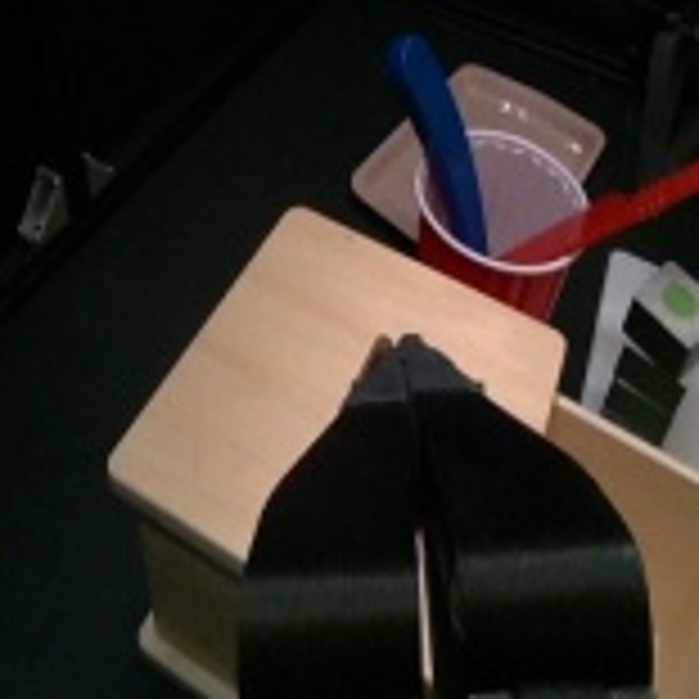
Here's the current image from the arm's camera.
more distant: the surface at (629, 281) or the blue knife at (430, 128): the surface at (629, 281)
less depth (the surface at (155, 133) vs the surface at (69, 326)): the surface at (69, 326)
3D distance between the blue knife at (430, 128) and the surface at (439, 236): 5 centimeters
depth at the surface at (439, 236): 35 centimeters
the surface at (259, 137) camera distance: 55 centimeters
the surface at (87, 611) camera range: 33 centimeters
